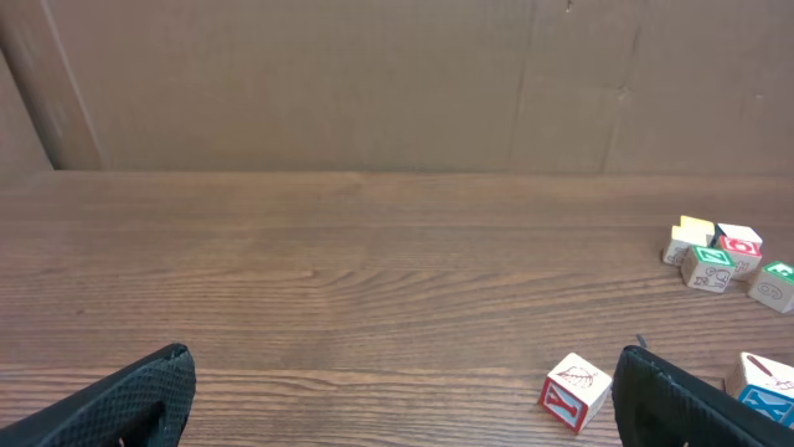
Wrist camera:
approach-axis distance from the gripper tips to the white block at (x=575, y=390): 4.2 in.
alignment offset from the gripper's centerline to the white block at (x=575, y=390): 4.3 in to the right and 5.1 in down.
